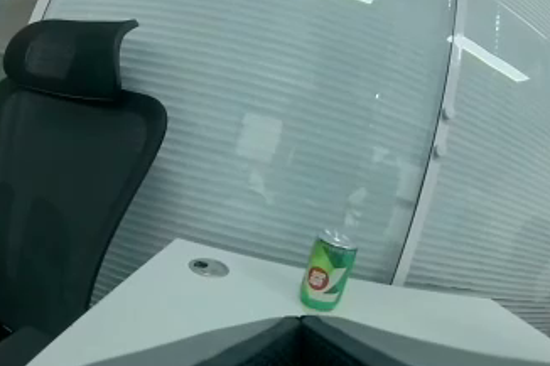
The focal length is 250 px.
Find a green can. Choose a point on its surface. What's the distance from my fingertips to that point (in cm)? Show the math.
Where the fingertips would meet: at (320, 313), depth: about 11.0 cm
Green can: at (333, 253), depth: about 34.7 cm
Ahead = object depth - fingertip depth = 34.7 - 11.0 = 23.7 cm
Right of the fingertips: about 3.4 cm
Down from the fingertips: about 2.7 cm
Total distance = sqrt(ahead^2 + right^2 + down^2) = sqrt(23.7^2 + 3.4^2 + 2.7^2) = 24.1 cm
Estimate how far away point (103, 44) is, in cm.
33.5
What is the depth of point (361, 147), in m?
0.562
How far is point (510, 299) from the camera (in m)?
0.674
